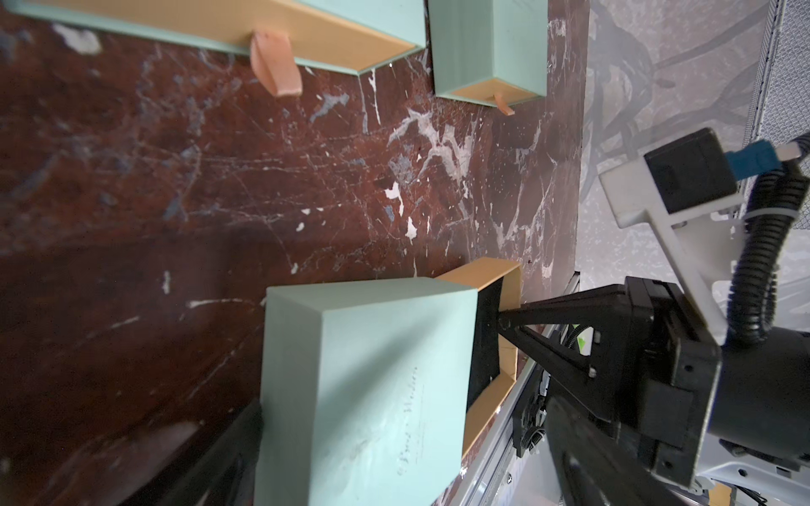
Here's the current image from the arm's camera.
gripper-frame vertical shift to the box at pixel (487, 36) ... Up 4in
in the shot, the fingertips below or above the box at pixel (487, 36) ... Below
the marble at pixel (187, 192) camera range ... 3in
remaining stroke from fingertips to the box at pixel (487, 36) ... 4in
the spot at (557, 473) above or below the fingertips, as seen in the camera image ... Below
